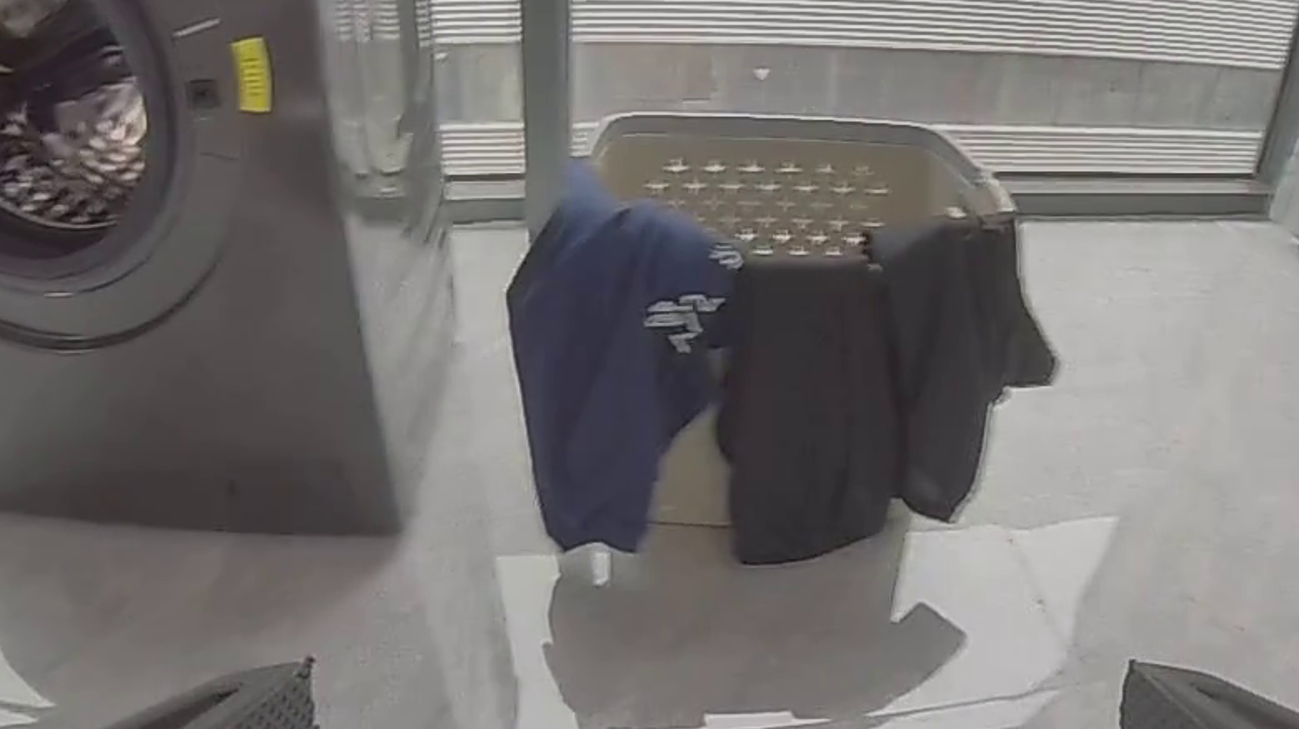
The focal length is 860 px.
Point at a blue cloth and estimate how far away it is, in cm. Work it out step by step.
Pixel: (620, 288)
Edges: (510, 325), (696, 415)
Size in the image = √((696 - 510)² + (415 - 325)²) = 207 px
True size ≈ 17.4 cm
Depth = focal length × true size / size in the image = 860 × 17.4 / 207 = 72.3 cm
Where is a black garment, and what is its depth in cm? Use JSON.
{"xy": [953, 288], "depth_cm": 68.5}
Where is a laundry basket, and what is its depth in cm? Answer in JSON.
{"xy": [765, 182], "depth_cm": 93.4}
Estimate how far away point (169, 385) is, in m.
0.698
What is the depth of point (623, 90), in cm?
143.5
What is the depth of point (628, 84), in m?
1.430
